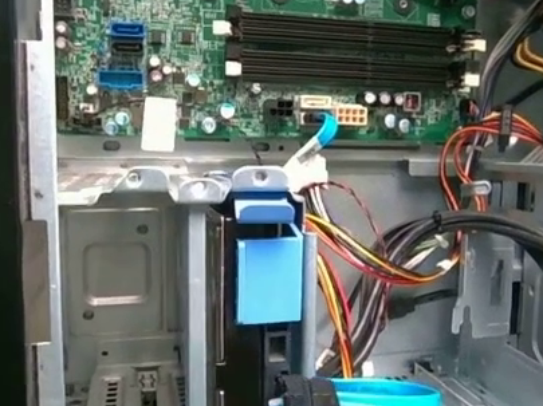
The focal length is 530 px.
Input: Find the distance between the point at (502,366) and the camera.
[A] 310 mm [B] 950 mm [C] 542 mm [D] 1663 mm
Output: A
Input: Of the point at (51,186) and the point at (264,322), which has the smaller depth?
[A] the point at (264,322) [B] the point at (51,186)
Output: B
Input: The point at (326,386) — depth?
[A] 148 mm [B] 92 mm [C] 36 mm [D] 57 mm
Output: A
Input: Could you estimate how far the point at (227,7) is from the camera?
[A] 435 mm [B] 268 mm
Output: B
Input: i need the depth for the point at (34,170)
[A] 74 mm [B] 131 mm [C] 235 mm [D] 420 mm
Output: B
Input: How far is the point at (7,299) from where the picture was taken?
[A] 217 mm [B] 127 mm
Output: B
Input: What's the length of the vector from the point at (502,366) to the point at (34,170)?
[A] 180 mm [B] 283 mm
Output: B
